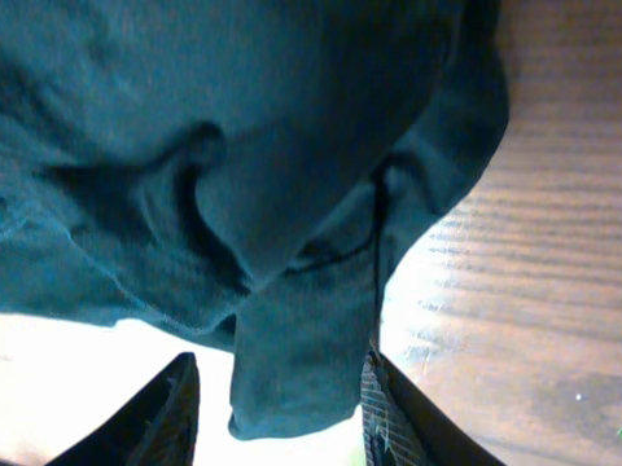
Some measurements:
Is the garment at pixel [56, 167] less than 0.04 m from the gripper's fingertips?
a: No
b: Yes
a
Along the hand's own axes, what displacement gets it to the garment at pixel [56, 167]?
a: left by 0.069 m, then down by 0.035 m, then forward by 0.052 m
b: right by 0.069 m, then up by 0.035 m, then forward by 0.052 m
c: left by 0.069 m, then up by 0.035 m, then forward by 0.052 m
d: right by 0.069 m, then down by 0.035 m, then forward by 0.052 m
c
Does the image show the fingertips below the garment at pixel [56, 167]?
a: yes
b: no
a
